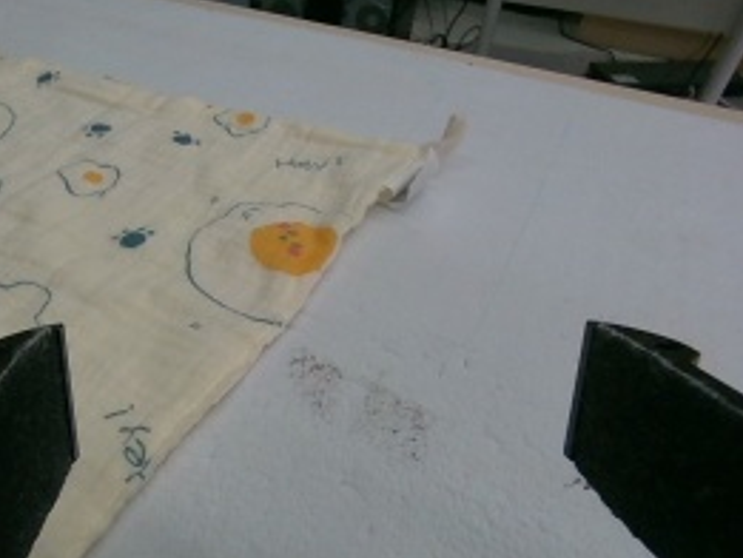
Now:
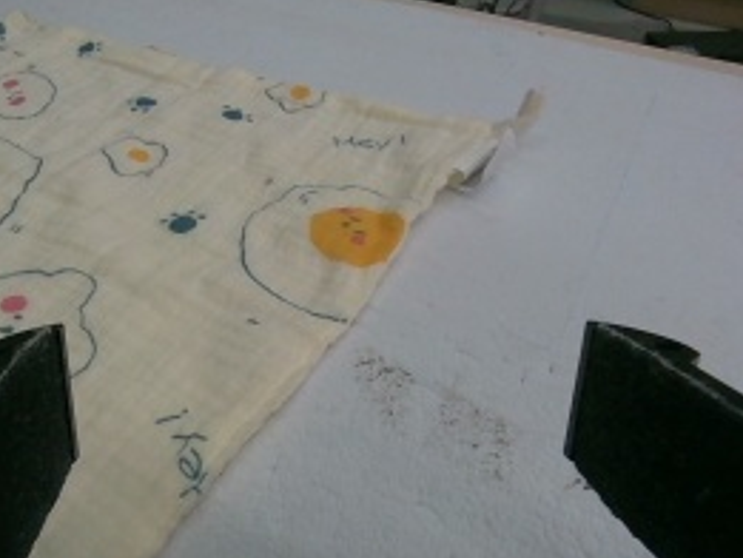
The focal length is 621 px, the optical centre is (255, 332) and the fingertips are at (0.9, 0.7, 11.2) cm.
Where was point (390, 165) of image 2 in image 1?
[326, 184]
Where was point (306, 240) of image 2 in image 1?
[246, 252]
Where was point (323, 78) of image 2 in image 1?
[267, 105]
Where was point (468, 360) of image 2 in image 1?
[391, 356]
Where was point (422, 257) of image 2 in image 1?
[353, 266]
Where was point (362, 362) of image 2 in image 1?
[296, 360]
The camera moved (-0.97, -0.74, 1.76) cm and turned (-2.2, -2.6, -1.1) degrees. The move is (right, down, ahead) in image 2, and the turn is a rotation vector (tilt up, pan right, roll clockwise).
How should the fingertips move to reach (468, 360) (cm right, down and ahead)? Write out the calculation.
Same point in image 1: (391, 356)
Lens distortion: small
Without the rotation = (391, 356) rotated by (2.2, 2.6, 1.1) degrees = (420, 335)
Parallax in x = 420 - 468 = -48 px
Pixels from centre = 420 - 255 = 165 px
Depth = (focal length * move right - pixels from centre * move ahead) / parallax = (621 * (-0.97) - 165 * 1.76) / (-48) = (-602.37 - 290.4) / (-48) = -892.77 / (-48) = 18.6 cm
Right of the camera = (x - centre x) * depth / focal length = (468 - 255) * 18.6 / 621 = 6.4 cm
Down from the camera = (y - centre y) * depth / focal length = (360 - 332) * 18.6 / 621 = 0.8 cm
From the fingertips = (right, down, depth) - fingertips = (6.4, 0.8, 18.6) - (0.9, 0.7, 11.2) = (5.5, 0.1, 7.4) cm
Between the fingers? no
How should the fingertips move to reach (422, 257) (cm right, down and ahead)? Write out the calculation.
Same point in image 1: (353, 266)
Lens distortion: small
Without the rotation = (353, 266) rotated by (2.2, 2.6, 1.1) degrees = (384, 243)
Parallax in x = 384 - 422 = -38 px
Pixels from centre = 384 - 255 = 129 px
Depth = (focal length * move right - pixels from centre * move ahead) / parallax = (621 * (-0.97) - 129 * 1.76) / (-38) = (-602.37 - 227.04) / (-38) = -829.41 / (-38) = 21.8 cm
Right of the camera = (x - centre x) * depth / focal length = (422 - 255) * 21.8 / 621 = 5.9 cm
Down from the camera = (y - centre y) * depth / focal length = (257 - 332) * 21.8 / 621 = -2.6 cm
From the fingertips = (right, down, depth) - fingertips = (5.9, -2.6, 21.8) - (0.9, 0.7, 11.2) = (5.0, -3.3, 10.6) cm
Between the fingers? no
